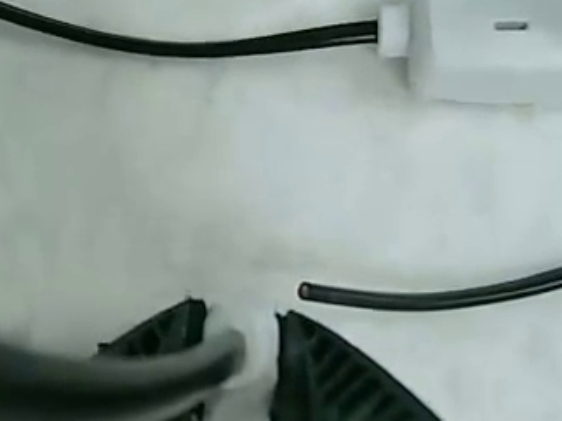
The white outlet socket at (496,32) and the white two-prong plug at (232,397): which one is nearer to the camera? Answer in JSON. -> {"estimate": "white two-prong plug"}
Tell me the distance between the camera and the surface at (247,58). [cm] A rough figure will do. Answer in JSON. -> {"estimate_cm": 19}
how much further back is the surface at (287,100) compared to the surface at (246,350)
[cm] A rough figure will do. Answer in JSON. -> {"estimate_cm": 6}
